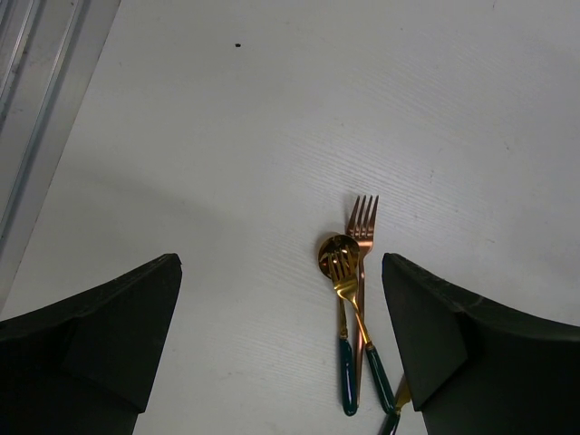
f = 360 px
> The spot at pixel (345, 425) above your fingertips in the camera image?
No.
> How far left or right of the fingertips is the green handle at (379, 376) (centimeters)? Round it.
Probably 9 cm right.
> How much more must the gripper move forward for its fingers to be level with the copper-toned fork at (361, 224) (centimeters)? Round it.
The copper-toned fork at (361, 224) is 12 cm ahead.
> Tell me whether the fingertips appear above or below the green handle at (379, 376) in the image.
In the image, the fingertips are above the green handle at (379, 376).
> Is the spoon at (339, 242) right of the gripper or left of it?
It's right for the spoon at (339, 242).
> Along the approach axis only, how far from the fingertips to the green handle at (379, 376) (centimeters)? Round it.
2 cm more.
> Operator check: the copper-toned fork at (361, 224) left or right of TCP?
Easy: right.
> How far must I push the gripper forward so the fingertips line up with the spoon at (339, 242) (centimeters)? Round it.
Around 10 cm forward.
